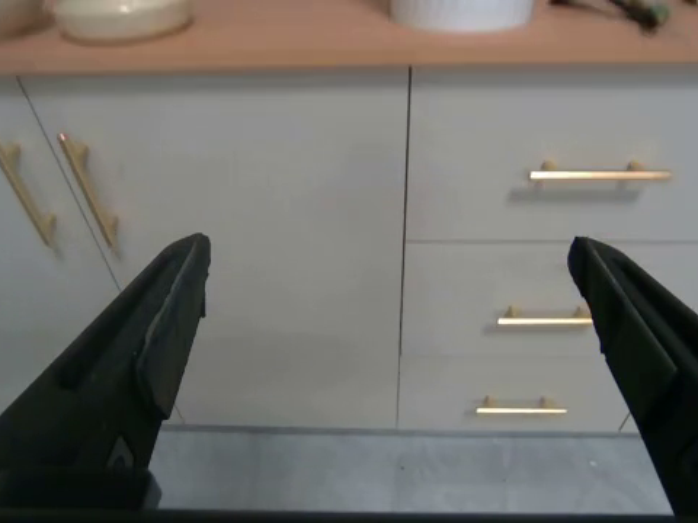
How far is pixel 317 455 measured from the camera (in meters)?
0.903

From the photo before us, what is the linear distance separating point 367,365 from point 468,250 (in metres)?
0.249

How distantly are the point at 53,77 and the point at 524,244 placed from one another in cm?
49.7

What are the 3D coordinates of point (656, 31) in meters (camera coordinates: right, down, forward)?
(0.263, -0.197, 0.397)

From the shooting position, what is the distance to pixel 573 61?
0.381 meters

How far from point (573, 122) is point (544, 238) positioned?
0.454 feet

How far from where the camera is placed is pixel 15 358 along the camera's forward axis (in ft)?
2.374

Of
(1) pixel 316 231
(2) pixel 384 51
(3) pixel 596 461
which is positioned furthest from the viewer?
(3) pixel 596 461

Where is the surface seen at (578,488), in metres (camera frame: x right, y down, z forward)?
(0.398, 0.395, 0.811)

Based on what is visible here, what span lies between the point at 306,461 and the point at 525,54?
78.9cm

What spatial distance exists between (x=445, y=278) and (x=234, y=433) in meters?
0.583

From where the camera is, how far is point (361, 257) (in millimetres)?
555

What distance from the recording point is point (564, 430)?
79.5 cm

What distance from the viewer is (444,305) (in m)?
0.599

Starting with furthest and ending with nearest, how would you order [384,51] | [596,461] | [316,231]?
[596,461] → [316,231] → [384,51]

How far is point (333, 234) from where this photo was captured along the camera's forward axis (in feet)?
1.750

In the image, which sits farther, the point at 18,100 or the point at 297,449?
the point at 297,449

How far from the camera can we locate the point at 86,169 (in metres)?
0.492

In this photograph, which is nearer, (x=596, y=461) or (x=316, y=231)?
(x=316, y=231)

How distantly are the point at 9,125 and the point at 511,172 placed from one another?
1.610 ft

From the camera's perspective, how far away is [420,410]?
762mm

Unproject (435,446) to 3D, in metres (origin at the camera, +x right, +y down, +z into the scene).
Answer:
(0.160, 0.342, 0.870)

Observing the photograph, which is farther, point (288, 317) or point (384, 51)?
point (288, 317)
